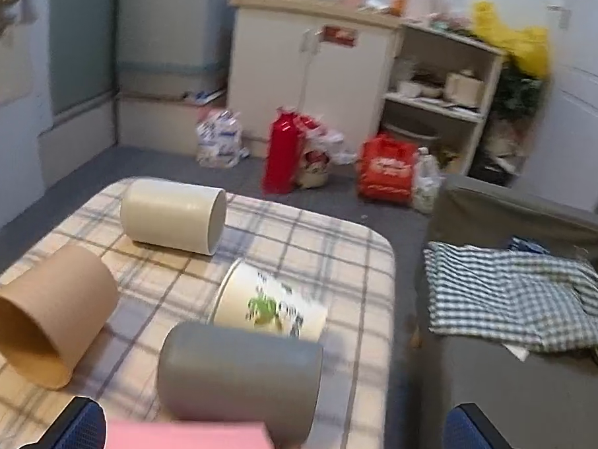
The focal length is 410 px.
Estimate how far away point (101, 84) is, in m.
1.683
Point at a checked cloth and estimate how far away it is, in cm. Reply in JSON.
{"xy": [534, 298], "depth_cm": 71.2}
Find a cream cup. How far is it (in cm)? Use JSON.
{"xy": [173, 215], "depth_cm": 39.2}
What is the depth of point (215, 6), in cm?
150.0
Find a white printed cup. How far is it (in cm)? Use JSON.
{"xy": [270, 304], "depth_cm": 30.0}
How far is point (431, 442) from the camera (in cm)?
57.7
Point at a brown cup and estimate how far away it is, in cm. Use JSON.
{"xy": [53, 314], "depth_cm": 24.5}
